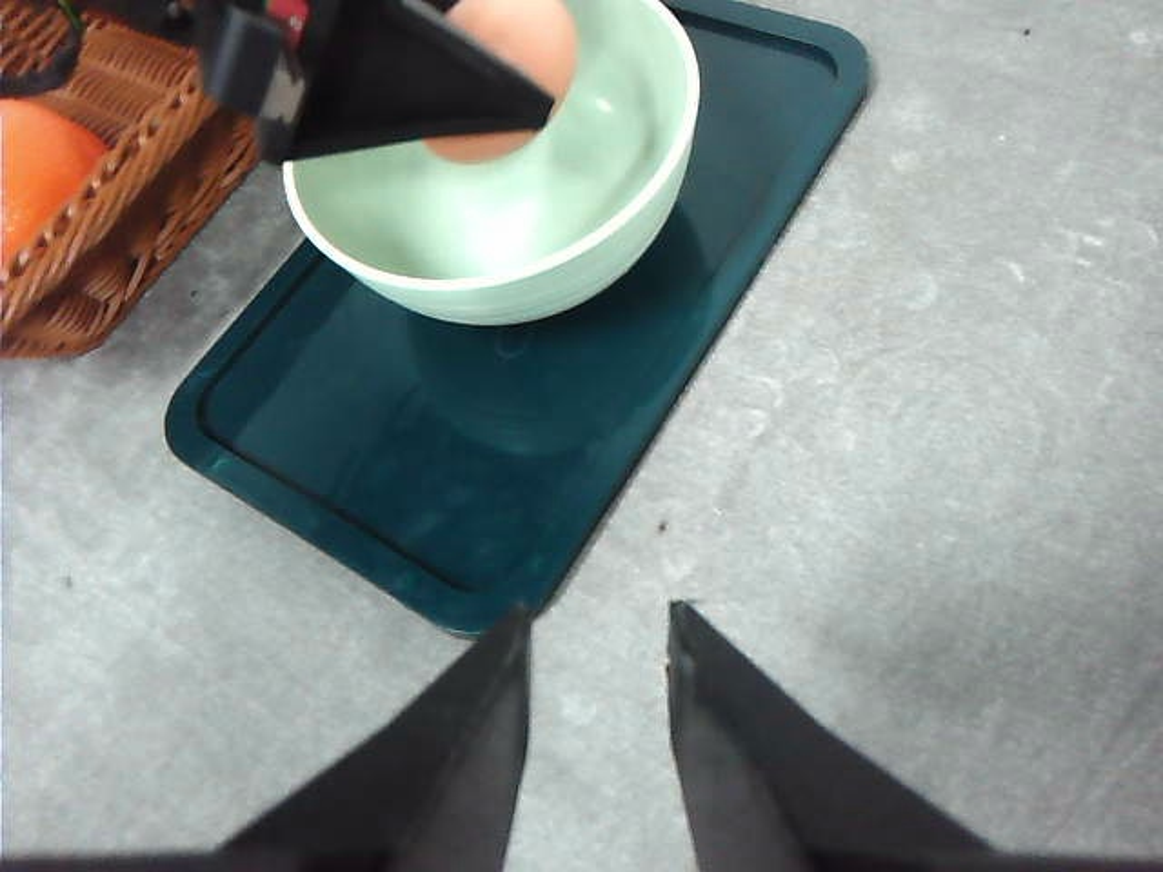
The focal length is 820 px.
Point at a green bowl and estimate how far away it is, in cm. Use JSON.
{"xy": [529, 235], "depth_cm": 30.0}
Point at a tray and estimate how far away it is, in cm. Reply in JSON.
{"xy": [544, 455], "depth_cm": 26.8}
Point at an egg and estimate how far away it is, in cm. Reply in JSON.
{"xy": [518, 53], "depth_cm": 23.2}
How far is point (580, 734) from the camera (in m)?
0.234
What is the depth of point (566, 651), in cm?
24.5
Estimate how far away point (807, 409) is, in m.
0.264
